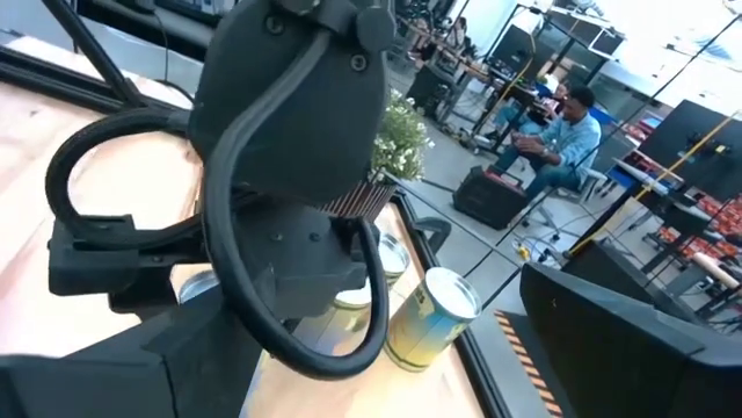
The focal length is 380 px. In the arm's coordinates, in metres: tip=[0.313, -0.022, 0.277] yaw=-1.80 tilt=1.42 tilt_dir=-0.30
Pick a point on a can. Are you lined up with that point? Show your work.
Can: pixel (442, 307)
Where the gripper would land, going straight down: below the picture
Offset right in the picture: about 0.142 m
Offset up in the picture: about 0.185 m
Picture right, in the arm's axes = (cos(yaw), sin(yaw)) = (cos(-1.80), sin(-1.80)) = (-0.227, -0.974)
Picture up, in the arm's axes = (-sin(yaw), cos(yaw)) = (0.974, -0.227)
Move = offset right * picture right + offset up * picture up = 0.142 * (-0.227, -0.974) + 0.185 * (0.974, -0.227) = (0.148, -0.180) m
Target = tip + move = (0.313, -0.022) + (0.148, -0.180) = (0.461, -0.202) m
Distance to move = sqrt(0.148^2 + (-0.180)^2) = 0.233 m
Lined up (within 0.02 m)? 0.233 >= 0.02, so no
